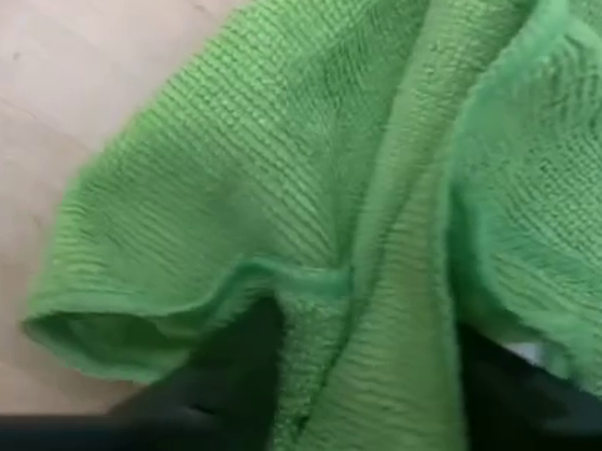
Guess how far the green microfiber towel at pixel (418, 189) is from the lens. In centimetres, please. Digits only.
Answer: 9.0
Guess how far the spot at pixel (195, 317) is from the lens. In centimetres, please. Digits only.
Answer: 9.1
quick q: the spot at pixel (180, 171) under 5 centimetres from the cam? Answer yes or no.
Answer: no
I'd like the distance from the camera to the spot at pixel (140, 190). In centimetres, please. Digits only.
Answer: 9.2
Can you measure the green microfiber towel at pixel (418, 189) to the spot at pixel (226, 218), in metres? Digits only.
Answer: 0.037
